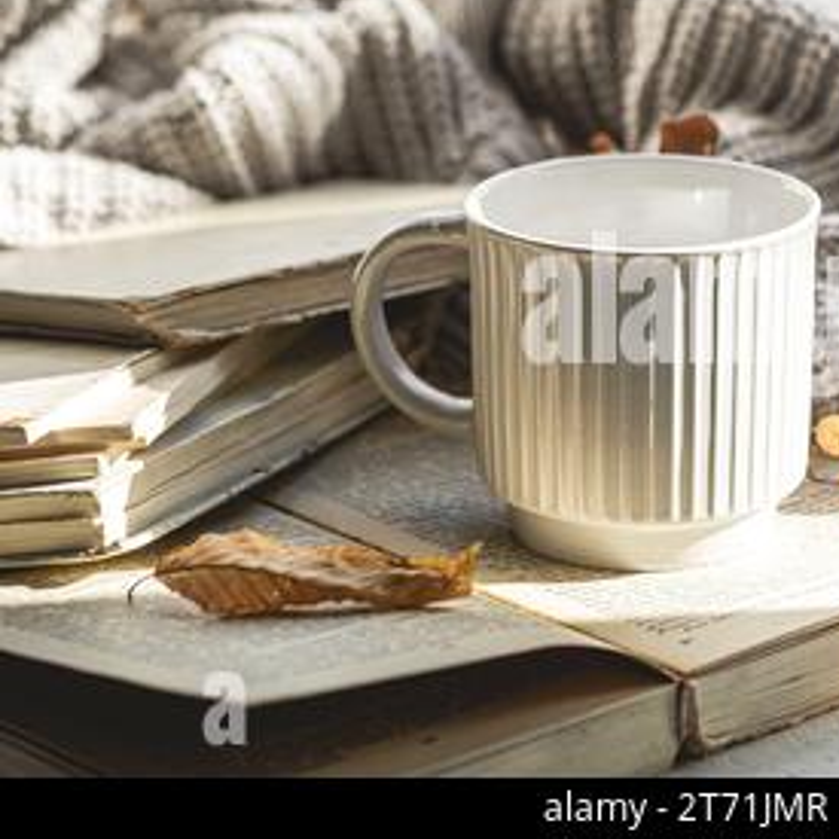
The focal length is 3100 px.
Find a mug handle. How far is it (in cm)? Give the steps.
Position in the image: (379, 327)
Endpoints: (395, 230), (419, 422)
Size in the image = sqrt((419 - 395)^2 + (422 - 230)^2) = 193 px
True size ≈ 4.7 cm
Depth = focal length * true size / size in the image = 3100 * 4.7 / 193 = 75.5 cm
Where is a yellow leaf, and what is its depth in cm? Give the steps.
Position in the image: (306, 575)
Endpoints: (154, 575), (471, 581)
Size in the image = sqrt((471 - 154)^2 + (581 - 575)^2) = 317 px
True size ≈ 7.2 cm
Depth = focal length * true size / size in the image = 3100 * 7.2 / 317 = 70.4 cm
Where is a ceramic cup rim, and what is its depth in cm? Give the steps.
Position in the image: (648, 163)
Endpoints: (465, 205), (822, 205)
Size in the image = 822 - 465 = 357 px
True size ≈ 8.3 cm
Depth = focal length * true size / size in the image = 3100 * 8.3 / 357 = 72.1 cm
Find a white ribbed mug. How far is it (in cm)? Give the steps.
Position in the image: (623, 352)
Endpoints: (477, 187), (770, 511)
Size in the image = sqrt((770 - 477)^2 + (511 - 187)^2) = 437 px
True size ≈ 10.1 cm
Depth = focal length * true size / size in the image = 3100 * 10.1 / 437 = 71.6 cm
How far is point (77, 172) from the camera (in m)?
0.850
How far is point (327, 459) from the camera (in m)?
0.806
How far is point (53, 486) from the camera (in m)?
0.723
